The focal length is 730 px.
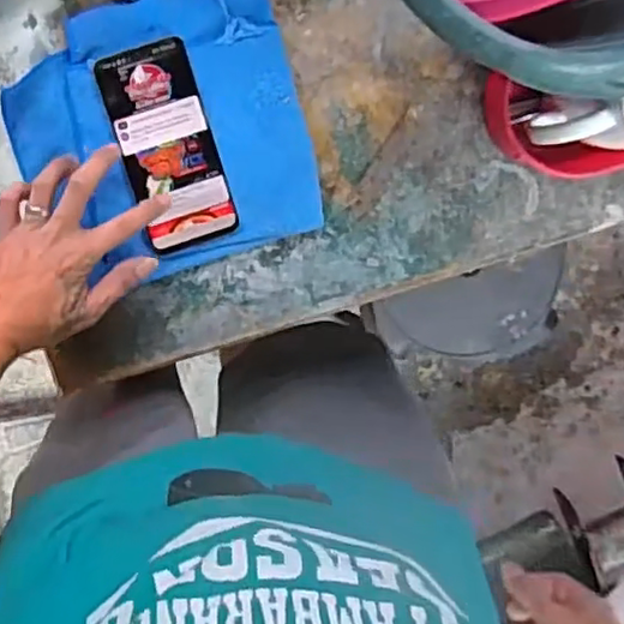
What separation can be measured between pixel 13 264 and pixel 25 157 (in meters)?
0.104

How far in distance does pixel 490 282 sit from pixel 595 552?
557 millimetres

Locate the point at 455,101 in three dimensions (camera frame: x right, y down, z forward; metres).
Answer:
(0.118, -0.184, 0.647)

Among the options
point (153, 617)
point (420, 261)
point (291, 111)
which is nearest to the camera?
point (153, 617)

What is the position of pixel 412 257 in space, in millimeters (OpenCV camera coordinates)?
(81, -51, 661)

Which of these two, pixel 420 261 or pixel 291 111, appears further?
pixel 420 261

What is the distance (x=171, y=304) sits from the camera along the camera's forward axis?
2.001 ft

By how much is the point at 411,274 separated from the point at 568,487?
1158 mm

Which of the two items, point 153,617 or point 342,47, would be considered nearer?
point 153,617

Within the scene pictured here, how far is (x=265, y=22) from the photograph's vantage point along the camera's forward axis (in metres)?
0.572

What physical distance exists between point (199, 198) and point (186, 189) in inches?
0.53

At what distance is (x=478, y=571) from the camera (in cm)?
56.8

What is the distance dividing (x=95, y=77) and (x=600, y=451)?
1396 millimetres

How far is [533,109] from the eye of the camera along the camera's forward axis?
26.17 inches

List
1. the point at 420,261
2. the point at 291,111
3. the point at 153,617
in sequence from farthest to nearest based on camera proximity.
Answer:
the point at 420,261 → the point at 291,111 → the point at 153,617

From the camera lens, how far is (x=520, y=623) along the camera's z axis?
2.281ft

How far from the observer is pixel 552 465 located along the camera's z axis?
164.4cm

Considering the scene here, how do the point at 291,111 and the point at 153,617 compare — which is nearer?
the point at 153,617

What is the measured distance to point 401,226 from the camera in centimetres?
65.3

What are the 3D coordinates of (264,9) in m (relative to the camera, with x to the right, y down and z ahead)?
(-0.039, -0.247, 0.573)

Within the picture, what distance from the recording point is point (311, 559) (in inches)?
13.82

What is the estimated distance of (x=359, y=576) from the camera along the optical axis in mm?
352

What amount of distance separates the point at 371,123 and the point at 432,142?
0.178 feet
